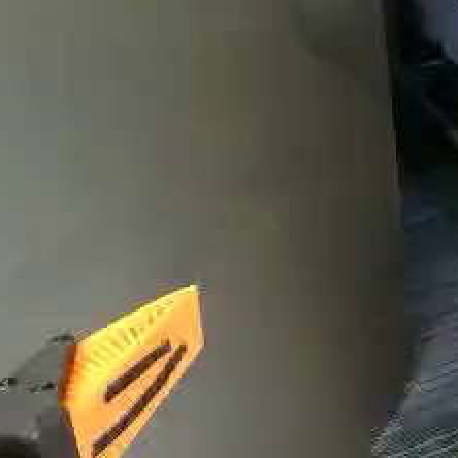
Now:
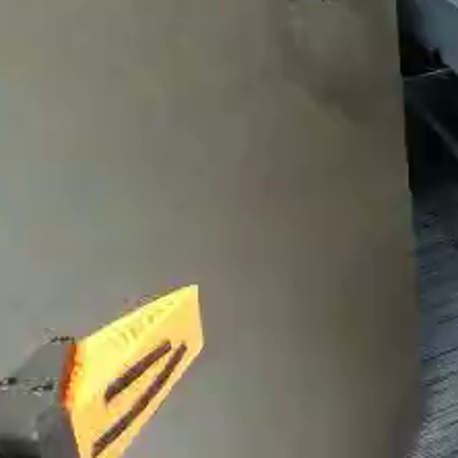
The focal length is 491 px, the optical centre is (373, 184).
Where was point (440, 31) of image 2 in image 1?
[442, 27]
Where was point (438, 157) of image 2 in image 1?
[437, 142]
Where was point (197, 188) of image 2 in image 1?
[213, 116]
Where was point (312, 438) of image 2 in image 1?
[309, 359]
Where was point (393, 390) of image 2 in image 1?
[383, 334]
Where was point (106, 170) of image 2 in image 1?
[146, 91]
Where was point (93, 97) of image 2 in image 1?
[138, 33]
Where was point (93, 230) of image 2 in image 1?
[135, 138]
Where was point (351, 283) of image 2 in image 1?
[343, 223]
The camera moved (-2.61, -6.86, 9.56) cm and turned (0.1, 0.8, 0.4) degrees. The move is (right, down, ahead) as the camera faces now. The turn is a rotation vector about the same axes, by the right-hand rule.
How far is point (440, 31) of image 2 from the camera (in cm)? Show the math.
In image 1: (442, 27)
Lens distortion: small
Corrected for the turn = (442, 27) rotated by (-0.1, -0.8, -0.4) degrees = (434, 28)
Disparity in x = 434 - 440 = -6 px, too small to triangulate
Estimated depth: about 216.2 cm
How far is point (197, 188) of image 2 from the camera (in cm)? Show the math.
In image 1: (213, 116)
Lens distortion: small
Corrected for the turn = (213, 116) rotated by (-0.1, -0.8, -0.4) degrees = (205, 118)
Disparity in y = 118 - 188 = -70 px
Pixels from centre = 118 - 184 = -66 px
Depth = (focal length * move down - pixels from centre * move ahead) / disparity = (491 * (-6.86) - (-66) * 9.56) / (-70) = (-3368.26 - (-630.96)) / (-70) = -2737.3 / (-70) = 39.1 cm
